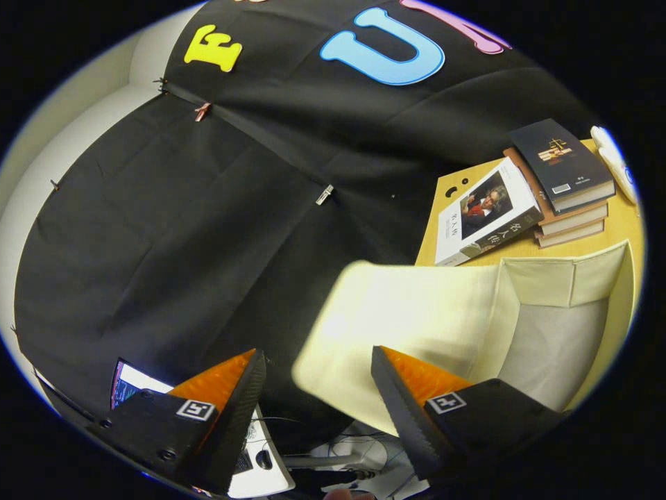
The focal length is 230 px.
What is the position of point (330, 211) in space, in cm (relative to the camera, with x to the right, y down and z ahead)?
(-0.9, -18.0, 91.4)

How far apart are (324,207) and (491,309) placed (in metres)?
0.792

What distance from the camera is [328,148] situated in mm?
801

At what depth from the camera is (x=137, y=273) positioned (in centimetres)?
57.8

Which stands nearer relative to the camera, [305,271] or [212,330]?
[212,330]

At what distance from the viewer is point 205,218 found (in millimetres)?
715

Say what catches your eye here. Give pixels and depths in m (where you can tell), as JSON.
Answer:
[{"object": "screen", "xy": [134, 386]}, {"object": "wooden table", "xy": [620, 223]}, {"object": "white book", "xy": [485, 215], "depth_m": 0.374}, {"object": "storage box", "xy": [560, 334]}]

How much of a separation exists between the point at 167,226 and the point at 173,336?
0.449 metres

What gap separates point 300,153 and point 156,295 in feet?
2.703

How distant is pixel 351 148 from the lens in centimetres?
76.5

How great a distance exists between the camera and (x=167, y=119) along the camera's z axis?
0.668 metres

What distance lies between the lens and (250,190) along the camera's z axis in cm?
79.9

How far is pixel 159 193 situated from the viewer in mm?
649

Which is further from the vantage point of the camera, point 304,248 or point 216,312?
point 304,248

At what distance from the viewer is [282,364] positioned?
2.361 feet

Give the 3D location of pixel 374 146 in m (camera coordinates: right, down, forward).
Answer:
(0.153, -0.421, 0.720)

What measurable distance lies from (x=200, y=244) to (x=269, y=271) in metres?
0.270

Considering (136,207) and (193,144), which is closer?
(136,207)
